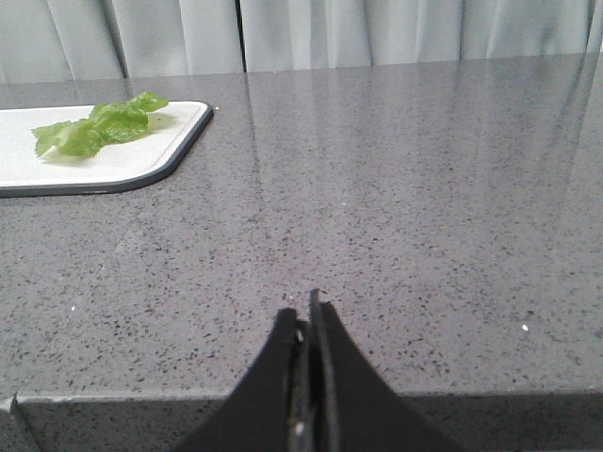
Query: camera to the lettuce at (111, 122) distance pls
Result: Roughly 46 centimetres.
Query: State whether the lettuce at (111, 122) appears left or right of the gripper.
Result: Left.
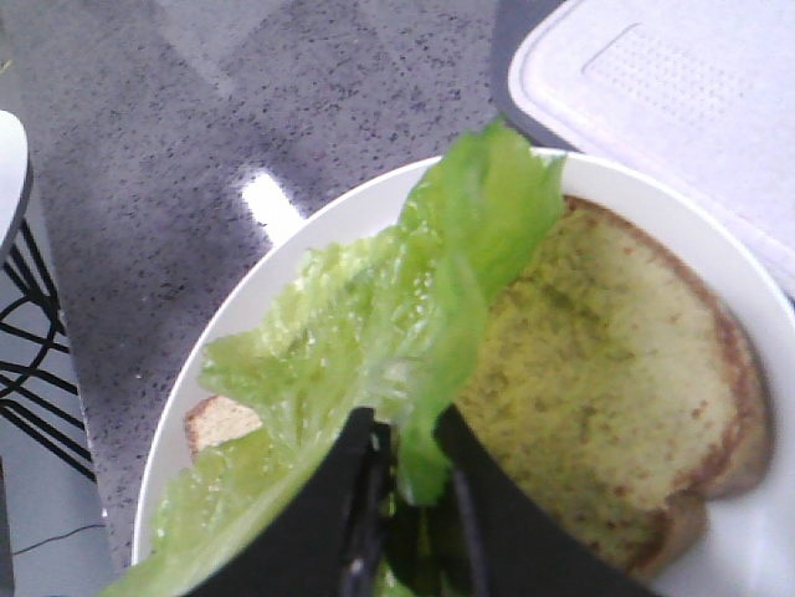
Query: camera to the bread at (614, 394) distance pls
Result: Roughly 14 centimetres.
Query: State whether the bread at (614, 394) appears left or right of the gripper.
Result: Right.
